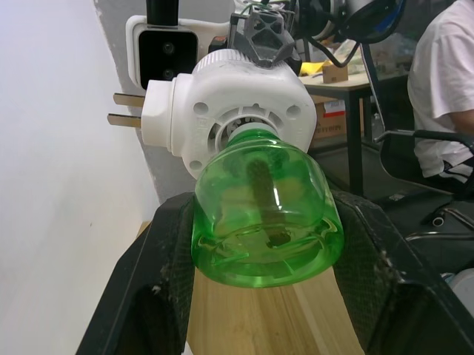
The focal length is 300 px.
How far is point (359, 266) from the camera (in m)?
0.07
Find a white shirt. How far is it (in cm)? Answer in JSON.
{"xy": [441, 74], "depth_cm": 87.2}
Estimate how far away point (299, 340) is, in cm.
27.2
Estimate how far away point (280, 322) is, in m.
0.29
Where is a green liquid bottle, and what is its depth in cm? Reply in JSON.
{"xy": [267, 231], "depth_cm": 7.5}
